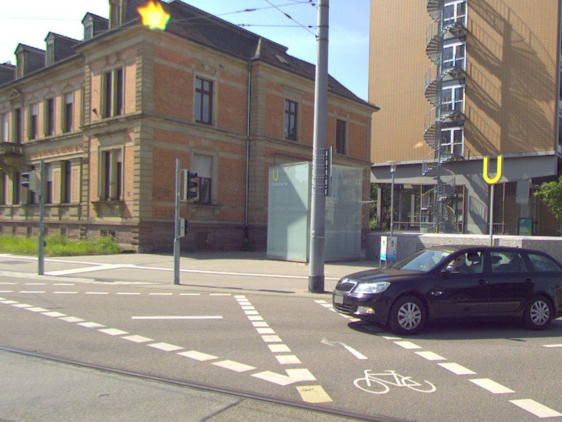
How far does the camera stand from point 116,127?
27.6 meters

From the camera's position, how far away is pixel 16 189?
3966 centimetres

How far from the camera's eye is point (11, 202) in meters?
39.4

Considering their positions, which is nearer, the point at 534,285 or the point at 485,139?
the point at 534,285

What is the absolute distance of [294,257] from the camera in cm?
2227

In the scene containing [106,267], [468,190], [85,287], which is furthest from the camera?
[468,190]

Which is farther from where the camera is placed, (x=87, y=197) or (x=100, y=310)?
(x=87, y=197)

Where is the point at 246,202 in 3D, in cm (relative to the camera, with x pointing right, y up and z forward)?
(-200, 47, 3072)

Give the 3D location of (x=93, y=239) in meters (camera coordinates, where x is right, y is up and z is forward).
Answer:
(-9.28, -1.42, 26.61)

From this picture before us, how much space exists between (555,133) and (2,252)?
3705cm

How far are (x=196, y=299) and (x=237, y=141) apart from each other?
1931cm

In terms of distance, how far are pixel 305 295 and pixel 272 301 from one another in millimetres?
1265

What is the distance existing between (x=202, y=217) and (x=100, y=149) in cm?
639

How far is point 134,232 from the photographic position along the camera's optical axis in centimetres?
2601

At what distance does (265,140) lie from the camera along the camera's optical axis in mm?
30815

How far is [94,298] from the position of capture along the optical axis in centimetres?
1169

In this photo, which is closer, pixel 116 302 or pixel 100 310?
pixel 100 310

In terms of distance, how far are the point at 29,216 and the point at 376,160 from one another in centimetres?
2957

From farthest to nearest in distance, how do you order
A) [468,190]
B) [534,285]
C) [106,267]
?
[468,190], [106,267], [534,285]

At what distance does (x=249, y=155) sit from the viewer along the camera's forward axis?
101ft

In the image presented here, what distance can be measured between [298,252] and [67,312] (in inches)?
526

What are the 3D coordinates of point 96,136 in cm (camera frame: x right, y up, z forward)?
(-980, 380, 2883)

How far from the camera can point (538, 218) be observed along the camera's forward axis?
41658 mm
